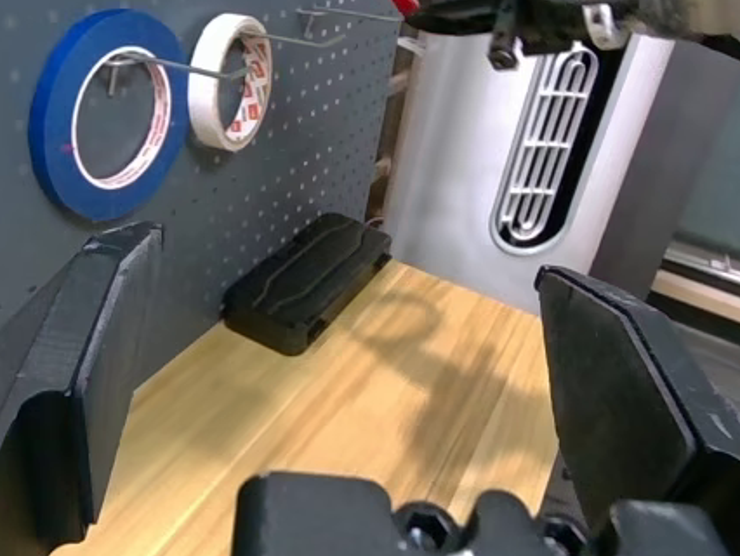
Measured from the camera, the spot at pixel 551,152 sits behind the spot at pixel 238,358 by 0.426 metres.
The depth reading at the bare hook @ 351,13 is 0.615 metres.
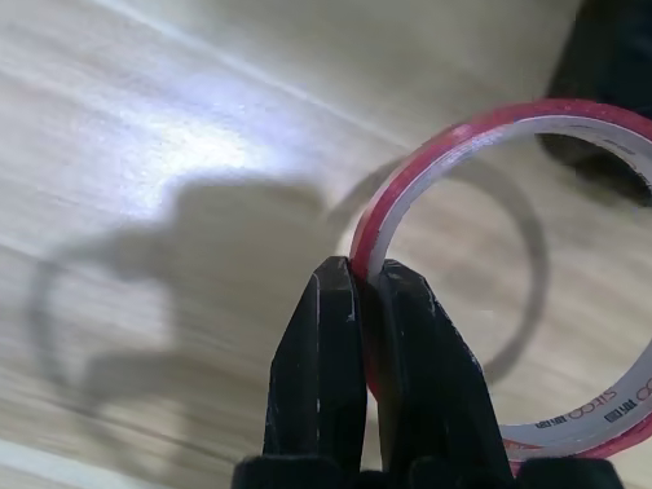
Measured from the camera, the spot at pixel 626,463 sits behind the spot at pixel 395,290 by 0.113 metres.
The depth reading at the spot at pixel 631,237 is 0.202 metres.
